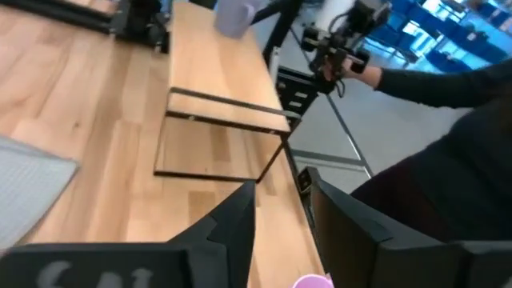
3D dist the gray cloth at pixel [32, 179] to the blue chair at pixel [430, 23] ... 522 cm
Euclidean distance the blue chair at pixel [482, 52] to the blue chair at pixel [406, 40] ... 112 cm
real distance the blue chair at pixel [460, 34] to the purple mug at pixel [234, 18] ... 496 cm
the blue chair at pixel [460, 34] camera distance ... 402 cm
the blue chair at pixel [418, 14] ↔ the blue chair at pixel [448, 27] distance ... 51 cm
